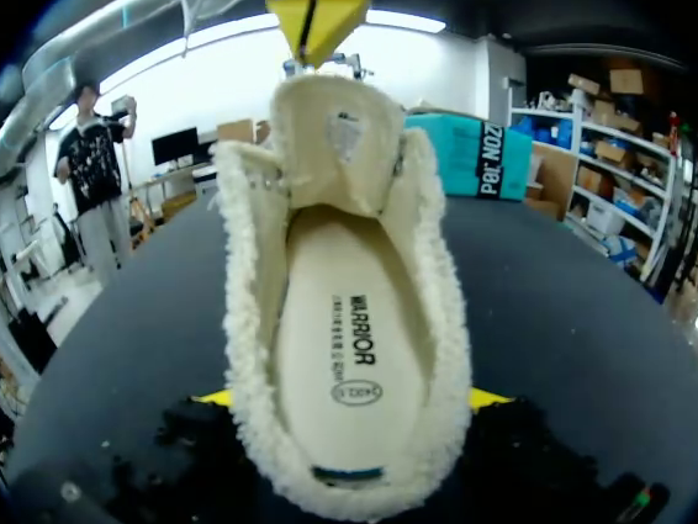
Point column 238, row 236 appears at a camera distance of eight centimetres.
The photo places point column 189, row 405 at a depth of six centimetres.
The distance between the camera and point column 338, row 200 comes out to fifteen centimetres.
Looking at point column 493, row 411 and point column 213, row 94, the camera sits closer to point column 493, row 411.
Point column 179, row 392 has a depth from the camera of ten centimetres.
